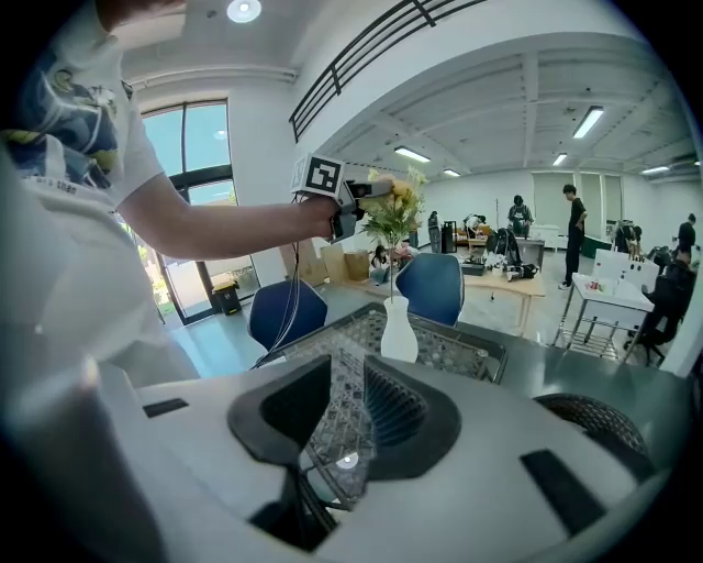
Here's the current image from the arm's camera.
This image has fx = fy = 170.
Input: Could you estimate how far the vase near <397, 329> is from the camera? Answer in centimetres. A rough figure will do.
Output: 41cm
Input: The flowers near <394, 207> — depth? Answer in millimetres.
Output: 316mm
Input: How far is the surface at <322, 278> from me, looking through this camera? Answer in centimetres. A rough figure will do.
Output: 360cm
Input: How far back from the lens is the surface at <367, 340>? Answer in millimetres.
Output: 614mm
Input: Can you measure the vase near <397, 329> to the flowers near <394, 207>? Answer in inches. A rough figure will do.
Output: 11in
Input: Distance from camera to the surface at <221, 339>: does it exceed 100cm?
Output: Yes
